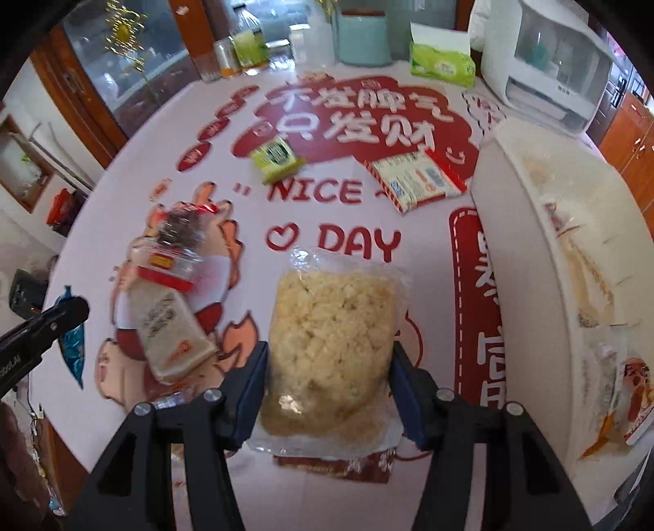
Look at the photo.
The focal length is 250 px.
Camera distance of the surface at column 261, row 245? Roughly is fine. 212 mm
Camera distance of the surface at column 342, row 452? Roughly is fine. 98 mm
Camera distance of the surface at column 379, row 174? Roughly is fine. 215 mm
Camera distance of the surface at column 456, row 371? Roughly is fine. 156 mm
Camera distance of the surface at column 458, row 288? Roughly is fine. 180 mm
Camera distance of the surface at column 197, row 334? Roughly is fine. 176 mm
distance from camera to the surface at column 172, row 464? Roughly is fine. 141 mm
